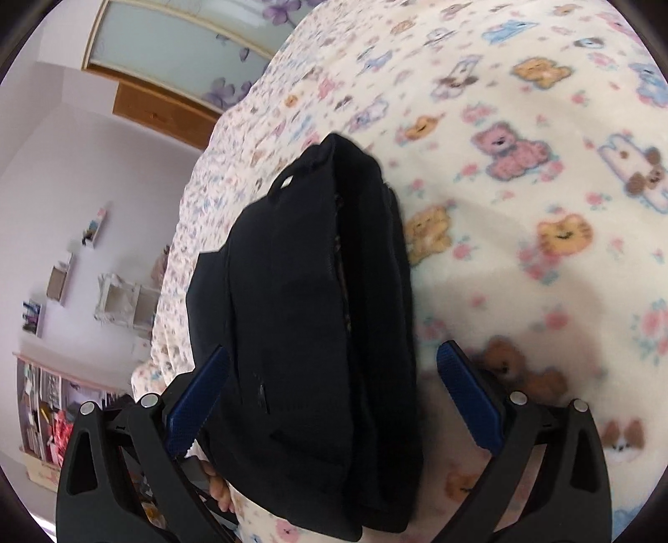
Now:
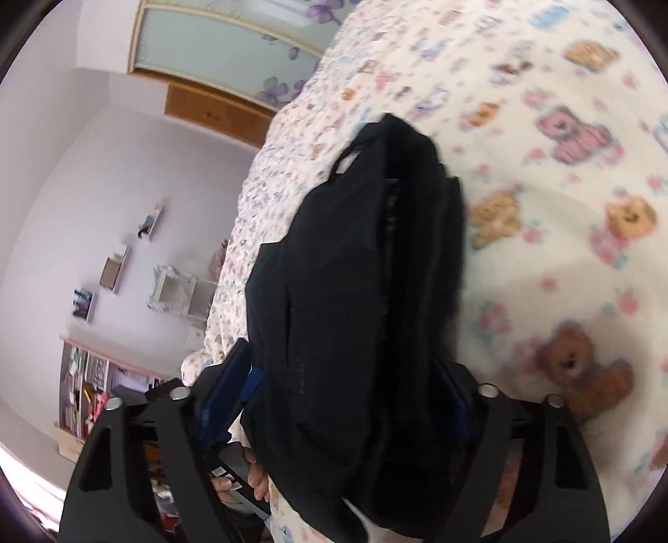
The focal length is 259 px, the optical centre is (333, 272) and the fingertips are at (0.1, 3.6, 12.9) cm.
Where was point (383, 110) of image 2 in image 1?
[324, 119]
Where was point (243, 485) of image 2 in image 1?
[206, 498]
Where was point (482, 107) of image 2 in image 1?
[421, 121]
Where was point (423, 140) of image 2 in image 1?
[367, 159]
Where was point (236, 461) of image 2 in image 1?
[196, 475]
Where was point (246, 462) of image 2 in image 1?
[206, 475]
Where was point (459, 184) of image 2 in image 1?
[396, 201]
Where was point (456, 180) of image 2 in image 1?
[394, 197]
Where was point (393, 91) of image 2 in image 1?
[334, 100]
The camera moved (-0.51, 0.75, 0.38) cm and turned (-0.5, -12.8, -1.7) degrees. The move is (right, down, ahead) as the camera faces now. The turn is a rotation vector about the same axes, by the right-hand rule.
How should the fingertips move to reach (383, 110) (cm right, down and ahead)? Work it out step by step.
Same point in image 1: (324, 119)
Lens distortion: too large to triangulate
Estimated depth ≈ 22.9 cm
Right of the camera ≈ 5.3 cm
Down from the camera ≈ -17.0 cm
From the fingertips = (right, down, depth) − fingertips = (5.3, -17.0, 22.9) − (0.1, 3.6, 12.9) = (5.2, -20.6, 10.0) cm
Between the fingers? no
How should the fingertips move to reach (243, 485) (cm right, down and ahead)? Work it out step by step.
Same point in image 1: (206, 498)
Lens distortion: too large to triangulate
Estimated depth ≈ 21.5 cm
Right of the camera ≈ -10.8 cm
Down from the camera ≈ 25.5 cm
From the fingertips = (right, down, depth) − fingertips = (-10.8, 25.5, 21.5) − (0.1, 3.6, 12.9) = (-10.9, 21.9, 8.6) cm
Between the fingers? no
